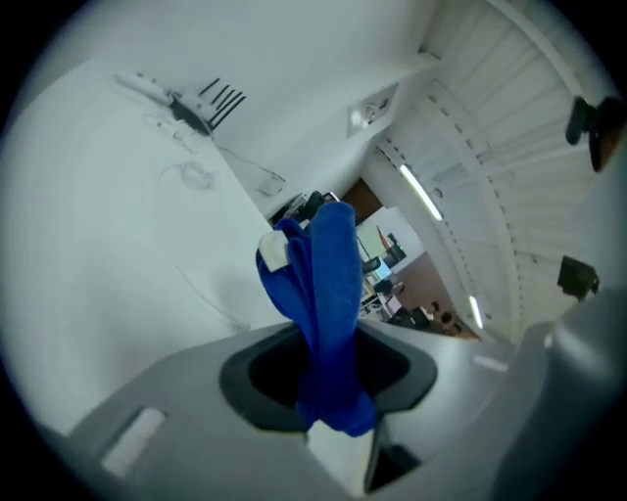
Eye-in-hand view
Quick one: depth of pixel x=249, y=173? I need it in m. 0.907 meters
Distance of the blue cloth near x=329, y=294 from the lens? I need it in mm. 86 millimeters
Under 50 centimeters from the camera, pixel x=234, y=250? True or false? true
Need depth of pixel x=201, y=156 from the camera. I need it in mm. 316 millimeters
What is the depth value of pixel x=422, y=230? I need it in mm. 3149 millimeters
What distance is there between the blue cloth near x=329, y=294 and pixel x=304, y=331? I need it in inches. 1.1 inches
